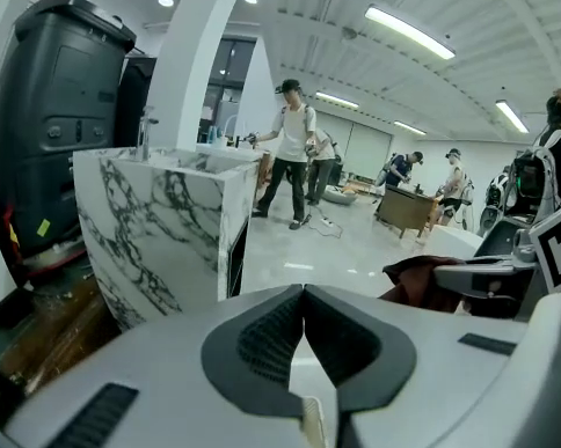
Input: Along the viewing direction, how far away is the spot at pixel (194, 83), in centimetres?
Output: 69.5 cm.
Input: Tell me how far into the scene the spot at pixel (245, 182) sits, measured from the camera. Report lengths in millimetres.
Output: 516 mm.
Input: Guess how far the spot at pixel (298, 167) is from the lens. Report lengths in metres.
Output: 1.934 m.
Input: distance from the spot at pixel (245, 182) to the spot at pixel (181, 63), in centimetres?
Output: 77.8 cm.
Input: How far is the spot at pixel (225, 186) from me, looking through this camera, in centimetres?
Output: 32.6 cm.
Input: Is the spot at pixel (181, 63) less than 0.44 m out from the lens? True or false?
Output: False.
